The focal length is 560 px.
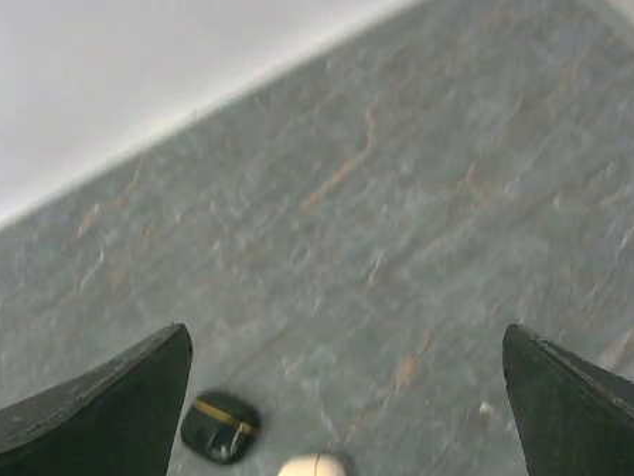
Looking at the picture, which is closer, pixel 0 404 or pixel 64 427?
pixel 64 427

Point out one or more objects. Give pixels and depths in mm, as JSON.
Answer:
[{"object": "black charging case", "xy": [220, 427], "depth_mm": 361}]

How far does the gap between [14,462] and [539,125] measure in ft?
1.38

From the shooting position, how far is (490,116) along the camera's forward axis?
0.44 metres

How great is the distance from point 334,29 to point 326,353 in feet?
1.13

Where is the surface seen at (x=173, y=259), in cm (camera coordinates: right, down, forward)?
(-12.3, 1.9, 48.6)

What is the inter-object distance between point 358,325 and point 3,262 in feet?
1.28

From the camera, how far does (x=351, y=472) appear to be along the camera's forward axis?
336mm

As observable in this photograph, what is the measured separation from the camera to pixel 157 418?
0.414 feet

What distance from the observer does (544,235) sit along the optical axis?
1.210 ft

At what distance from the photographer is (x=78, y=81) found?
545mm

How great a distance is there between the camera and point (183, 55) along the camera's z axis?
0.56 m

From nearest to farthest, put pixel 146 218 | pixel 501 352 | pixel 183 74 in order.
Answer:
pixel 501 352
pixel 146 218
pixel 183 74

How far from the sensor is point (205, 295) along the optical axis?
0.45m

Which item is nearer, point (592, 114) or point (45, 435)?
point (45, 435)

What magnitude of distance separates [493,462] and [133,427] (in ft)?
0.84

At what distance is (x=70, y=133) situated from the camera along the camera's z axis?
583 mm

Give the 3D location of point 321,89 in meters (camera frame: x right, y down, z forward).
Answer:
(0.005, -0.139, 0.528)
